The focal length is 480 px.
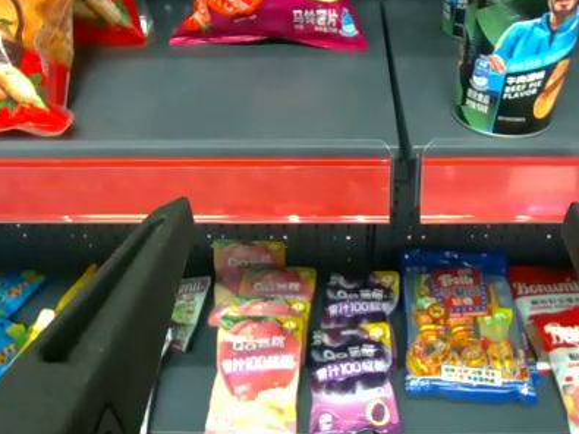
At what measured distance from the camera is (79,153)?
32.3cm

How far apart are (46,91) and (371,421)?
1.543ft

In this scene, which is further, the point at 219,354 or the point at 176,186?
the point at 219,354

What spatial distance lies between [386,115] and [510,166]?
9.2 centimetres

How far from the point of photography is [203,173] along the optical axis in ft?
1.00

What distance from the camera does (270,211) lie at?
0.993 feet

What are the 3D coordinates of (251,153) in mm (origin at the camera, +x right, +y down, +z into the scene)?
(-22, -39, 300)

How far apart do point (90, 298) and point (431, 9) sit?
1.575 feet

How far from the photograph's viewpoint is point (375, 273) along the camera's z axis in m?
0.71

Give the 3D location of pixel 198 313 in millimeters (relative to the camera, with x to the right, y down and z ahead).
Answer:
(-126, 139, 703)

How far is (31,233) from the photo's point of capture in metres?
0.84

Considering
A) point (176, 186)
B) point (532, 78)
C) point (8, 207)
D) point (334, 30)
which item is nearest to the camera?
point (532, 78)

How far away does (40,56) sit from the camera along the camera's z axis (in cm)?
35.6

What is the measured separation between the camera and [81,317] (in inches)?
3.51

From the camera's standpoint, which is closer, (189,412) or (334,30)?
(334,30)

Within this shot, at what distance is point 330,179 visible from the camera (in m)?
0.29

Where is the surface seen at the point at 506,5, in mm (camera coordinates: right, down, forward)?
(119, -116, 254)

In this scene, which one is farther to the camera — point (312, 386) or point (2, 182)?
point (312, 386)

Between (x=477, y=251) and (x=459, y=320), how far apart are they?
0.469 ft

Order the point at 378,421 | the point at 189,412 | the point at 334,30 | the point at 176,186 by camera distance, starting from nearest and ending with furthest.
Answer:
the point at 176,186 → the point at 334,30 → the point at 378,421 → the point at 189,412

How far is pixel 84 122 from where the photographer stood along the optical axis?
348mm

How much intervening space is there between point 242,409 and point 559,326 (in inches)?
16.80

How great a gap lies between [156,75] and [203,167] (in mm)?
138
